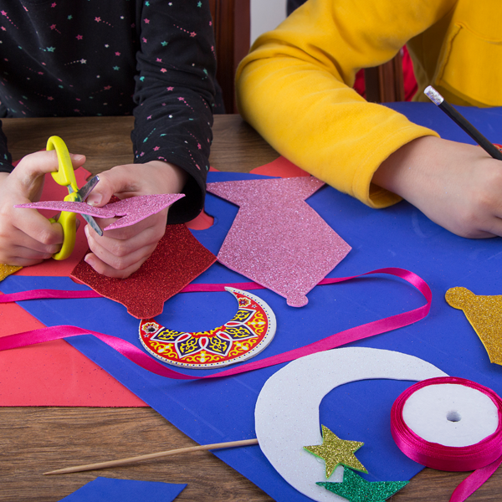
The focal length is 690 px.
farther from camera: the yellow-handled scissors @ <71, 197> or the wooden skewer @ <151, 455>?
the yellow-handled scissors
depth check: the pink glitter foam shape @ <116, 208> vs the point at <74, 50>, which is farther
the point at <74, 50>
depth of the red glitter foam shape @ <153, 274>
Answer in centimeters.
57.5 cm
the depth at the crescent moon ornament @ <215, 339>? Answer in centimeters.
51.0 cm
Next: the point at <467, 9> or the point at <102, 402>, which is closer to the camera?
the point at <102, 402>
Could you check if the point at <179, 222> is closer to the camera than 32 cm? Write 1 for yes and 0 for no.
0
distance the wooden skewer @ <151, 455> and the red glitter foam shape @ <153, 274>
Answer in centimeters.
18.0 cm
